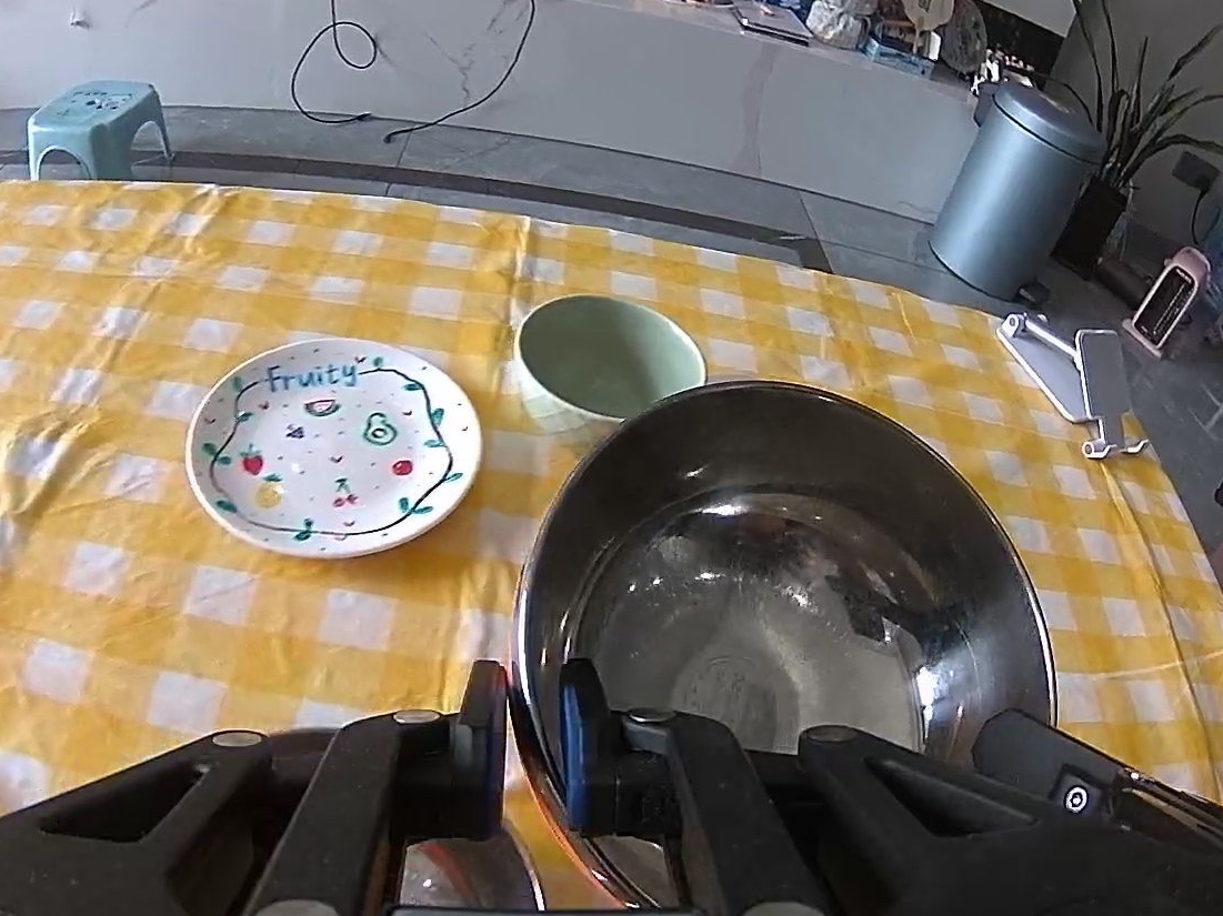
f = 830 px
Which is at a greater distance from the camera, the grey bin at pixel (1035, 150) or the white plate at pixel (326, 446)? Answer: the grey bin
Planning a pinch grasp: is the white plate at pixel (326, 446) narrower than the 6 cm finger gap? Answer: no
